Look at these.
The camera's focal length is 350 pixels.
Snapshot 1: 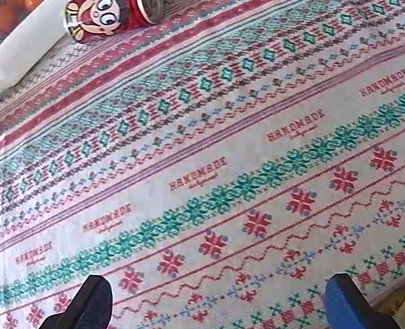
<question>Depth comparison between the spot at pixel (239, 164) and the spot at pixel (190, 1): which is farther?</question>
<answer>spot at pixel (190, 1)</answer>
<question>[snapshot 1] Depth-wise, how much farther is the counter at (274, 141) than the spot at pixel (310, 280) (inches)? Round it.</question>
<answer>2</answer>
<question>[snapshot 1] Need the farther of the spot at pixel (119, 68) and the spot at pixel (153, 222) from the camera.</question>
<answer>spot at pixel (119, 68)</answer>
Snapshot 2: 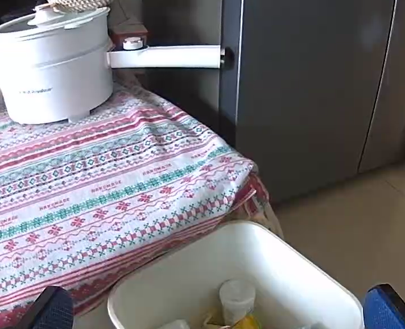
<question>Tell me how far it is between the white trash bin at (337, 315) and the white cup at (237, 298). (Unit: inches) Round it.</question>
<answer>6</answer>
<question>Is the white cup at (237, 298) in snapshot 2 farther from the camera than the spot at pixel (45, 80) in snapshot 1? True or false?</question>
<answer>true</answer>
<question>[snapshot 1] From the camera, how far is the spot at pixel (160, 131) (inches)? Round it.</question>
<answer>10</answer>
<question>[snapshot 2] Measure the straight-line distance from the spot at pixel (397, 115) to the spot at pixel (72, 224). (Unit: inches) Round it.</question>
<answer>36</answer>
